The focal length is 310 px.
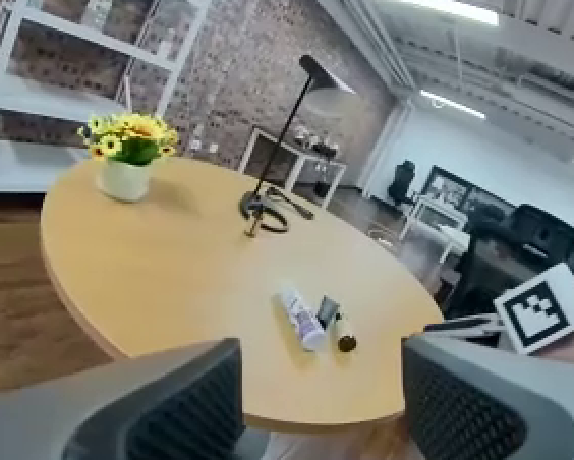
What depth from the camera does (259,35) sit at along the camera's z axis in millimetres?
2720

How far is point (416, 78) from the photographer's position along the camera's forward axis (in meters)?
4.947

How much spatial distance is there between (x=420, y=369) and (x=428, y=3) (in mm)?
2869

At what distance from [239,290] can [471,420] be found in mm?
495

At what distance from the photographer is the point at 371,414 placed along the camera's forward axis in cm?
39.2

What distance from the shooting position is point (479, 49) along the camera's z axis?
3243 millimetres

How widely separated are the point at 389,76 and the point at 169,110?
13.807 ft

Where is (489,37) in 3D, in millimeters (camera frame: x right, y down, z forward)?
(2106, -1971, 2408)

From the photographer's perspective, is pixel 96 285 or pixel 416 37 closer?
pixel 96 285

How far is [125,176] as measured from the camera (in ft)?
1.965

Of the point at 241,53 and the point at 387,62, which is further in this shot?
the point at 387,62

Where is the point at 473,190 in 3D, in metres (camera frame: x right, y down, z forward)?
(3.238, -0.626, 4.757)

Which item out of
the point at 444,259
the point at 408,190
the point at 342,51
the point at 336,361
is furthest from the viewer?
the point at 408,190

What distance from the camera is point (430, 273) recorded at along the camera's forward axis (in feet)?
12.111

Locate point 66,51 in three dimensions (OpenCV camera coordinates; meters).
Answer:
(-1.518, -1.127, 1.633)

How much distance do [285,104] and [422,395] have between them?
153.11 inches

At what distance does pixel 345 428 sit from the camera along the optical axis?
0.370m

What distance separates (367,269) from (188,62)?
2412 mm

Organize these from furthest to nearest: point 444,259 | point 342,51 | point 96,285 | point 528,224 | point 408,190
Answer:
point 408,190
point 444,259
point 342,51
point 528,224
point 96,285

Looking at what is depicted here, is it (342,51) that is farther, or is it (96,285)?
(342,51)

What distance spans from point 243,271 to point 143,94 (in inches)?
90.34

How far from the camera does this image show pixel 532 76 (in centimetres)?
283.6

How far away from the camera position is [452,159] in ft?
16.200
